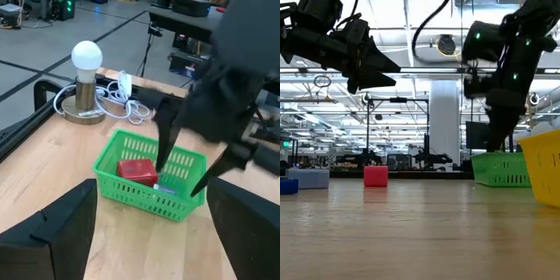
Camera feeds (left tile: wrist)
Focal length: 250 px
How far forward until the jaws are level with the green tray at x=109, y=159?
About 26.5 cm
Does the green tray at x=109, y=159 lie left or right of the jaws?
Left
